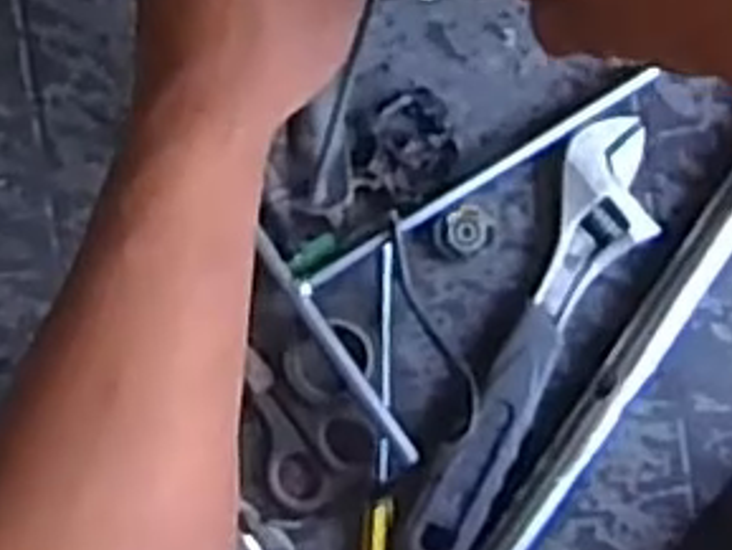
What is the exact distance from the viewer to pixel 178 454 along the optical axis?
0.41 meters

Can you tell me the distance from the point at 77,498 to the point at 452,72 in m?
0.39

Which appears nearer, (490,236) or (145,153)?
(145,153)

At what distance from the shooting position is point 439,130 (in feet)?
2.34

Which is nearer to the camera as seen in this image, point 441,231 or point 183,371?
point 183,371

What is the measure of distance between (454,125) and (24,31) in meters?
0.21

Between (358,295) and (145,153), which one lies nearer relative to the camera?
(145,153)

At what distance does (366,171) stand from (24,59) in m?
0.17

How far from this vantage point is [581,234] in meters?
0.71

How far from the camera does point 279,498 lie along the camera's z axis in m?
0.71

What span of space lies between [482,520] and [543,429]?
54 millimetres

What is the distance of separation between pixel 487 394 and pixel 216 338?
0.976 feet

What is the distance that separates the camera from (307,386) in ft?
2.33

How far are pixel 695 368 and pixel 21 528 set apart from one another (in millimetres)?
429

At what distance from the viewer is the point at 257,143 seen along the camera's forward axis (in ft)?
1.47

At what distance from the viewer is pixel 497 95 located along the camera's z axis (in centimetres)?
72.1

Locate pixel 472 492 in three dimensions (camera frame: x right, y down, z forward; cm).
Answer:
(5.3, 10.7, 70.6)

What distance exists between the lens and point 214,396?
425 mm

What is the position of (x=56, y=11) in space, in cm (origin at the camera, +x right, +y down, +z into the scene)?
(-14.8, -12.7, 71.0)

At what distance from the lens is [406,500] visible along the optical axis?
70.9cm

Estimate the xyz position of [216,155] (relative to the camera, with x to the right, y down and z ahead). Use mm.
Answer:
(-44, -36, 436)
